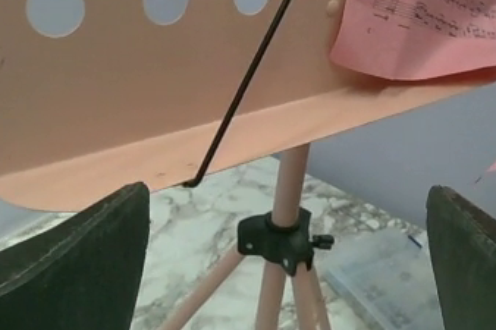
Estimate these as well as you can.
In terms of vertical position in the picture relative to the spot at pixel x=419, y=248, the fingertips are further up.
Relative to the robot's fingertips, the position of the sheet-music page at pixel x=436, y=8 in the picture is higher.
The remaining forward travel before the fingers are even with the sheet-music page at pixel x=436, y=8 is 200 mm.
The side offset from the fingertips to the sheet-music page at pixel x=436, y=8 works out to 83 mm to the right.
